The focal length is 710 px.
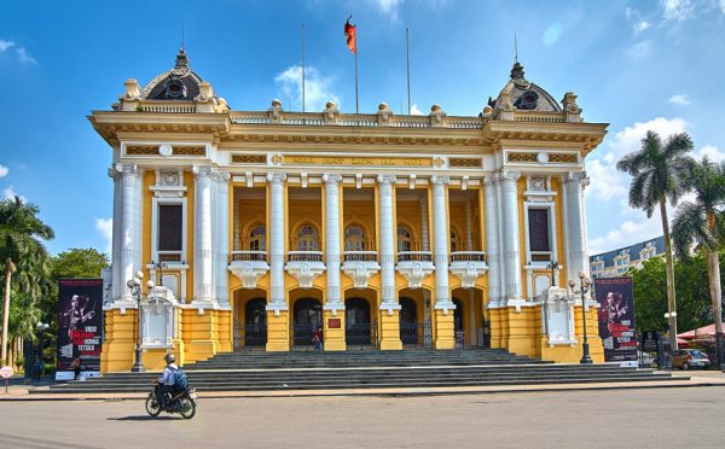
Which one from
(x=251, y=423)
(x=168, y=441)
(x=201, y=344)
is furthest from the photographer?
(x=201, y=344)

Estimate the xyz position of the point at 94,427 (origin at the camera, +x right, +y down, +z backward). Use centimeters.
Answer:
(-554, 421, -1473)

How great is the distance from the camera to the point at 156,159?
32.2 metres

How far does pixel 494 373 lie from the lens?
27.4 m

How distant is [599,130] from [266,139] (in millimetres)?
16089

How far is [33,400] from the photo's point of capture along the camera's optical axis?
23578 millimetres

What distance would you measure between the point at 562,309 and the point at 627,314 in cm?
414

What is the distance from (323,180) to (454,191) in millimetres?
7616

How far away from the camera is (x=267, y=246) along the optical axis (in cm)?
3403

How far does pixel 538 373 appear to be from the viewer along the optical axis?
27453 millimetres

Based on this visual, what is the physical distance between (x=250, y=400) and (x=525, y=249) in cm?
1719

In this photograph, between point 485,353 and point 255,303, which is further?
point 255,303

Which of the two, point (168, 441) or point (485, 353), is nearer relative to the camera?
point (168, 441)

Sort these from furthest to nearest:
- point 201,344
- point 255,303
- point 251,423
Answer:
1. point 255,303
2. point 201,344
3. point 251,423

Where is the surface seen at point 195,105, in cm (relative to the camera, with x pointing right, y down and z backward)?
(-767, -546, -3266)

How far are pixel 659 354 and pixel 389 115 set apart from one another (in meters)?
18.9

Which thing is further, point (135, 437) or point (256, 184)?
point (256, 184)

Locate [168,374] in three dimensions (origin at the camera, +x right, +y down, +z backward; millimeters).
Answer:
(-4544, 3525, -16688)

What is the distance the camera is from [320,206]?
38.4 meters

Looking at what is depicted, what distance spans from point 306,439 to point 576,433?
4861 mm

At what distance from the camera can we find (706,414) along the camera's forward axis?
51.9 ft

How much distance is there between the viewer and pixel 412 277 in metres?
34.2

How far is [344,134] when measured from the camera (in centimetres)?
3397
